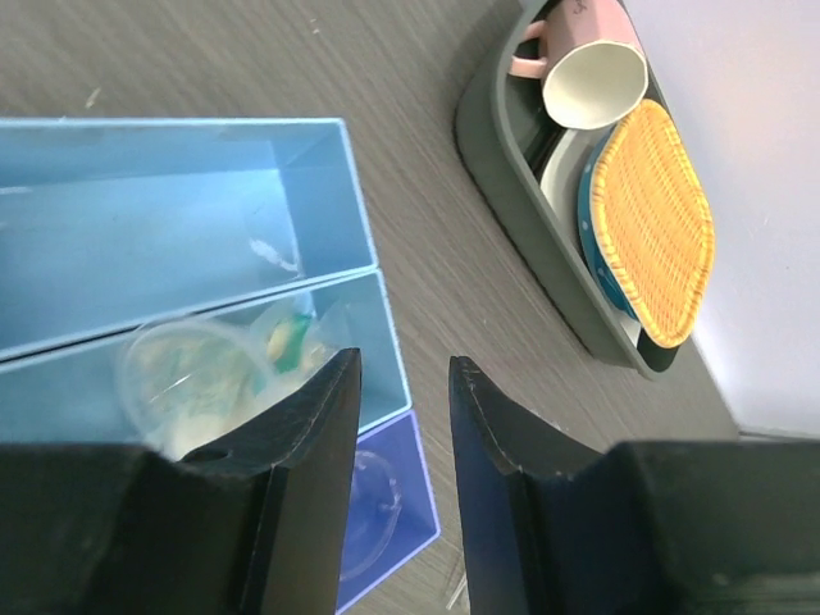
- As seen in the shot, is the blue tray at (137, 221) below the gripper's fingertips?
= no
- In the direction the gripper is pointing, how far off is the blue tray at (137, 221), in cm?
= 10.3
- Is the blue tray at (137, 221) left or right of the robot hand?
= left
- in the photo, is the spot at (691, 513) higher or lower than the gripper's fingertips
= lower
